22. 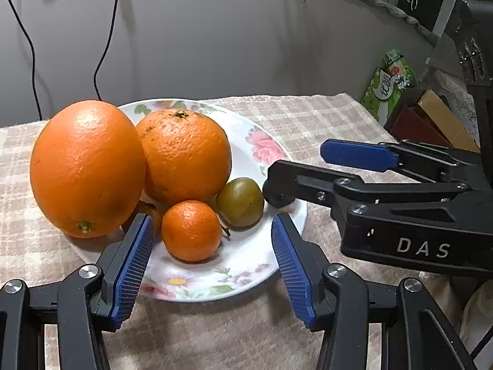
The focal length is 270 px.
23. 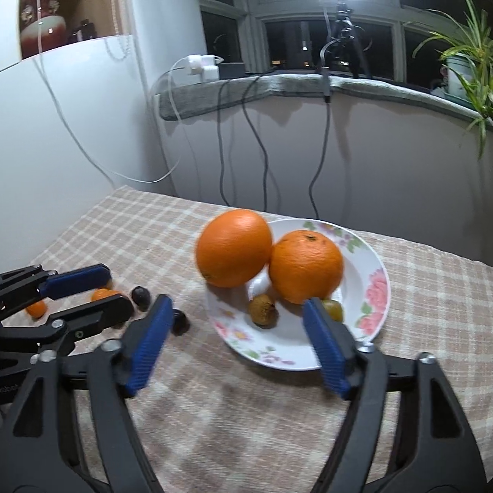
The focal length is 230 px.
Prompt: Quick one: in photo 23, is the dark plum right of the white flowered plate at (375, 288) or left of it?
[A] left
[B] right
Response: A

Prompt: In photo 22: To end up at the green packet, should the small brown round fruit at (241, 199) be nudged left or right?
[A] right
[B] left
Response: A

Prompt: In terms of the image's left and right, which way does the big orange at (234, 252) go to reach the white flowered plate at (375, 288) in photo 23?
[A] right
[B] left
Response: A

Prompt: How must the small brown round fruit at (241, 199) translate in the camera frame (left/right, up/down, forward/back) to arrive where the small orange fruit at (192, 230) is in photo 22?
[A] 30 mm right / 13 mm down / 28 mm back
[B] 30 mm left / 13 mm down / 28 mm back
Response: B

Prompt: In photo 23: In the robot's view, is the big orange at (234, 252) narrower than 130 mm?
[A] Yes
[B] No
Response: A

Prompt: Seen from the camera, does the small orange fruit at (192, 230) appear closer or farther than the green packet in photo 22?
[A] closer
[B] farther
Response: A

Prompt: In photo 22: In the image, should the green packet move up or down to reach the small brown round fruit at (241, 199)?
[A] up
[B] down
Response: B

